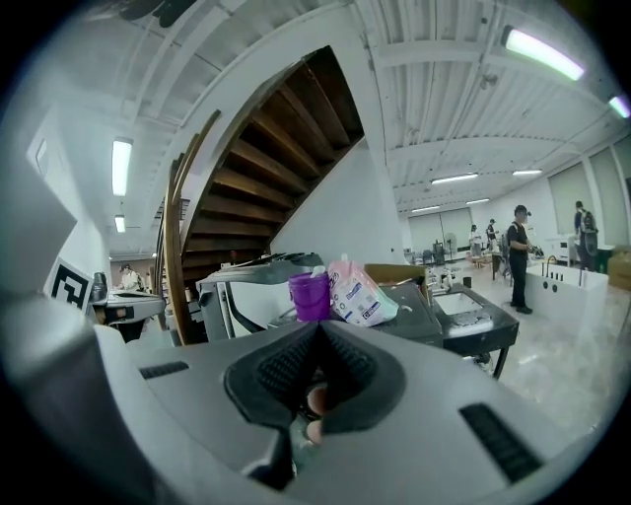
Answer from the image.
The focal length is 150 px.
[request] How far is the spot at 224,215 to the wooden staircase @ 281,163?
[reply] Roughly 3 feet.
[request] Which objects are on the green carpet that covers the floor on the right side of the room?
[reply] There's no green carpet; the floor is pale and shiny.
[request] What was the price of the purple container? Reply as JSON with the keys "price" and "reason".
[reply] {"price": null, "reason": "The photo can't show what it cost."}
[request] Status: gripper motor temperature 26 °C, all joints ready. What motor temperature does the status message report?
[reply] 26 °C
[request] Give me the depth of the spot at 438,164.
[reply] Roughly 8 feet.
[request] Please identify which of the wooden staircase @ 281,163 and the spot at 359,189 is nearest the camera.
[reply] The wooden staircase @ 281,163.
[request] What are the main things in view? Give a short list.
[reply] Staircase, purple container, plastic bag, tables, people, ceiling lights, gripper.
